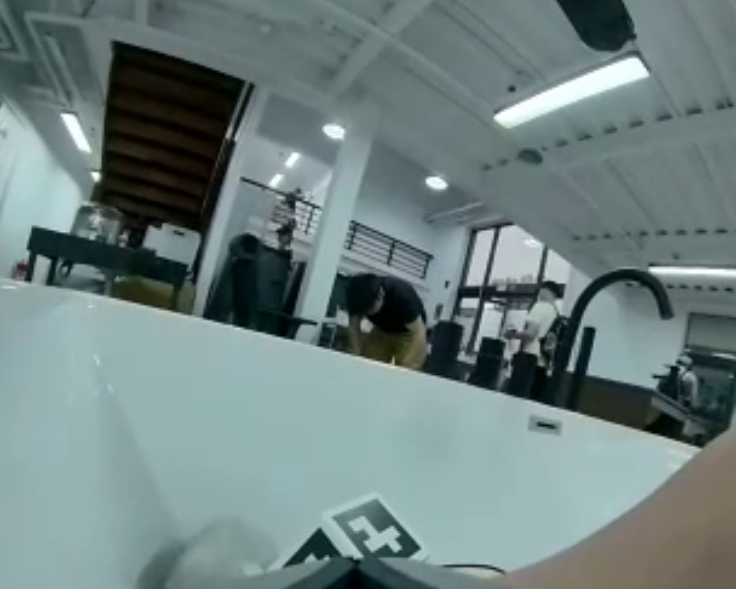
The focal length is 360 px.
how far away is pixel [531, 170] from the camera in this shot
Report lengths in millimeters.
3454 millimeters.
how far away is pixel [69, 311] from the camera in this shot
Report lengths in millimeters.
280 millimeters.
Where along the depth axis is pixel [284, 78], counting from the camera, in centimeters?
287.8 centimeters.
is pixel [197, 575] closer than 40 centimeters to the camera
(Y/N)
Y.
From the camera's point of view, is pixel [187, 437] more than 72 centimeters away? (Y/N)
N.
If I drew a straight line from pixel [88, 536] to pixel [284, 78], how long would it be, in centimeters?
333.6 centimeters.
